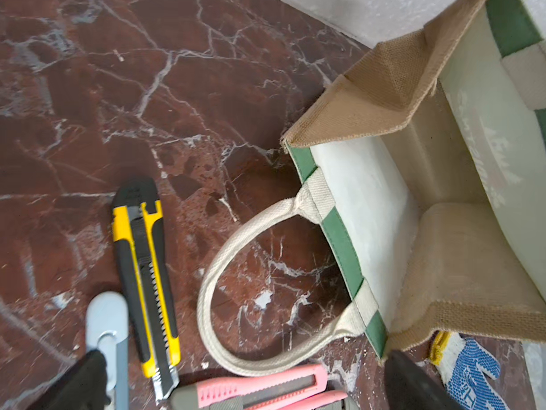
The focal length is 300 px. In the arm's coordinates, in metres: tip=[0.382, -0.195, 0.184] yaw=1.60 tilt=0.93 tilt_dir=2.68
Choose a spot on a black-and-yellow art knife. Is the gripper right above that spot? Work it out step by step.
Black-and-yellow art knife: pixel (138, 211)
Where the gripper would land: (132, 330)
Gap right in the image ≈ -0.007 m
Gap up in the image ≈ 0.082 m
Image right, in the arm's axes = (cos(yaw), sin(yaw)) = (cos(1.60), sin(1.60)) = (-0.029, 1.000)
Image up, in the arm's axes = (-sin(yaw), cos(yaw)) = (-1.000, -0.029)
Move = gap right · image right + gap up · image up = -0.007 · (-0.029, 1.000) + 0.082 · (-1.000, -0.029) = (-0.082, -0.009) m
Target = tip + move = (0.382, -0.195) + (-0.082, -0.009) = (0.300, -0.204) m
Distance to move = √((-0.082)² + (-0.009)²) = 0.082 m
Lined up (within 0.02 m)? 0.082 ≥ 0.02, so no
